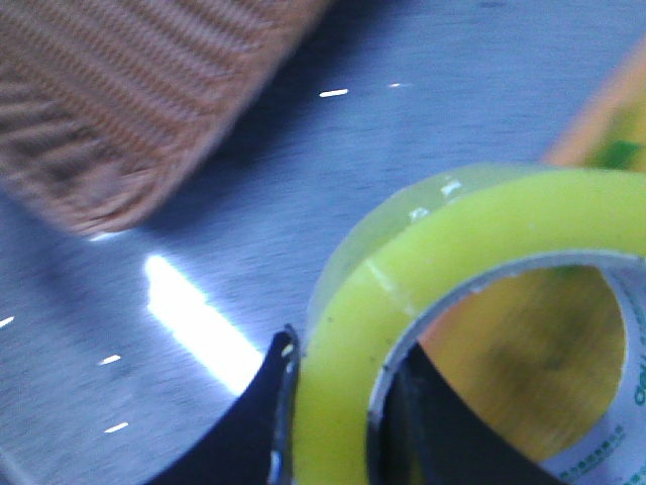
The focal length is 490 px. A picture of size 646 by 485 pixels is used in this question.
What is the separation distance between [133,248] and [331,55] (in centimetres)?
17.6

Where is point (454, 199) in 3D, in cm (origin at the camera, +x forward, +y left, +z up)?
(8.1, -2.1, 0.5)

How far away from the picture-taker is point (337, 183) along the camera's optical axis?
1.016ft

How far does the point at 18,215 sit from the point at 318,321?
297 mm

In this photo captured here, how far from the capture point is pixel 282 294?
0.299 metres

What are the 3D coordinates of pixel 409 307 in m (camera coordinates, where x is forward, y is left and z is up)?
(0.084, -0.014, -0.013)

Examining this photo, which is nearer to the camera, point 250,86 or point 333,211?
point 250,86

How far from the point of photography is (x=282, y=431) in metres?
0.088

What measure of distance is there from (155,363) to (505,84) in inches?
10.86

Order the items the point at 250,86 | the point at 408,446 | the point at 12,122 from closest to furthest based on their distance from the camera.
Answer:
the point at 408,446 < the point at 250,86 < the point at 12,122

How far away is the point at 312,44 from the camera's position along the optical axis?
32.5cm

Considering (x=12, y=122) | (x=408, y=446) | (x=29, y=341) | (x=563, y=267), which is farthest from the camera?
(x=29, y=341)

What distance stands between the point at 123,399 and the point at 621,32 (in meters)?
0.383

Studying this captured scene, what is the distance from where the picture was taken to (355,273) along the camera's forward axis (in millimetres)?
84

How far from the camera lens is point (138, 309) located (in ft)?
0.987

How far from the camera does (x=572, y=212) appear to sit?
8.0 centimetres

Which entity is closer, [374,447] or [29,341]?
[374,447]

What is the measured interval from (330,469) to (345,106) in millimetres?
260

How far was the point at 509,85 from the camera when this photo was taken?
0.316m

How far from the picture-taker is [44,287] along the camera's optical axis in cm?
30.5

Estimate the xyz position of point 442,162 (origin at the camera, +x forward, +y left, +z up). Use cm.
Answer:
(31.0, -7.2, 4.4)

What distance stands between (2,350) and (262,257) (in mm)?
165

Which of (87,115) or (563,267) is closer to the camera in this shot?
(563,267)
